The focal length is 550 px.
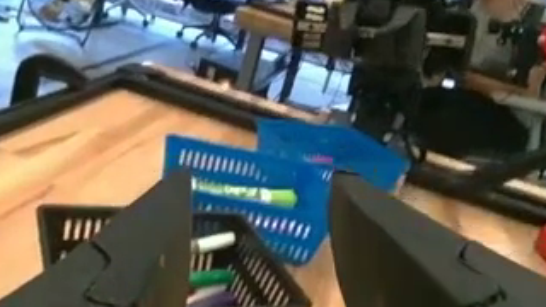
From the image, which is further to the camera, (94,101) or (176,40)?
(176,40)

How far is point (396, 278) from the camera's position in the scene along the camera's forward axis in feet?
0.264

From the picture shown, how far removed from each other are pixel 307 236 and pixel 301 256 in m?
0.022

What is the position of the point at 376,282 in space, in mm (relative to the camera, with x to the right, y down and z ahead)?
(15, 19, 87)

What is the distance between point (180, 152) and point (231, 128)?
0.791 feet

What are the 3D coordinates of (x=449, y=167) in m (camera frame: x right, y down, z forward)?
(0.242, 0.018, 0.799)

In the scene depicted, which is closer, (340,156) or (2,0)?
(340,156)

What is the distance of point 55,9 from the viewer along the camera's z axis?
4317 mm

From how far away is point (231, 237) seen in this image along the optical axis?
41.9cm

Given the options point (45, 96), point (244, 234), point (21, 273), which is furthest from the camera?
point (45, 96)

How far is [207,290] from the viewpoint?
408 millimetres

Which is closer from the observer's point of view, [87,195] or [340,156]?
[87,195]

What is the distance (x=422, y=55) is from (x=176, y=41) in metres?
4.344

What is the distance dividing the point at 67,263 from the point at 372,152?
64.0cm

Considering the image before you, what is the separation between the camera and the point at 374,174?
2.083ft

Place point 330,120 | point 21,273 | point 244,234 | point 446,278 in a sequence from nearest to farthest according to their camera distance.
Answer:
point 446,278, point 21,273, point 244,234, point 330,120

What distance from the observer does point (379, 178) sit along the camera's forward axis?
2.091 feet

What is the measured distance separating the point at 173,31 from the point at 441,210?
4.310 meters

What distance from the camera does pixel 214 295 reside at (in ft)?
1.317

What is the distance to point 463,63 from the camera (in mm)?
566

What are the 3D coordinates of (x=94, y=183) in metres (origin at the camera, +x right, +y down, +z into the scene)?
(-0.171, 0.029, 0.519)

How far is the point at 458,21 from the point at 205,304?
37.3 centimetres

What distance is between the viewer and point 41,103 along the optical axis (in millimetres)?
626
